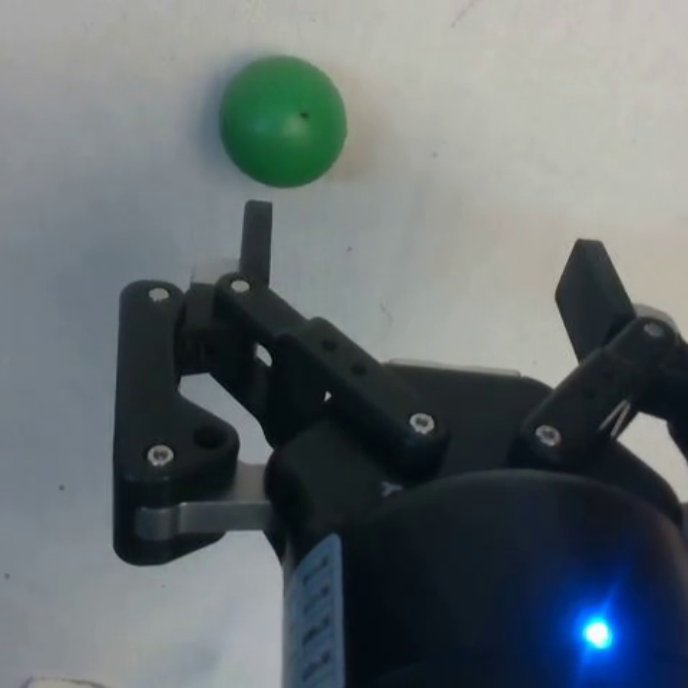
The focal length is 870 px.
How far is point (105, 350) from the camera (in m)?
0.394
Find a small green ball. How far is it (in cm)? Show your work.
Location: (283, 119)
Endpoints: (283, 56), (283, 187)
Apparent size = 187 − 56 = 131 px
Physical size ≈ 4.2 cm
Distance = focal length × physical size ÷ apparent size = 870 × 4.2 ÷ 131 = 27.9 cm
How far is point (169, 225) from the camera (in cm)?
35.2
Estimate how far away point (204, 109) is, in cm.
32.0
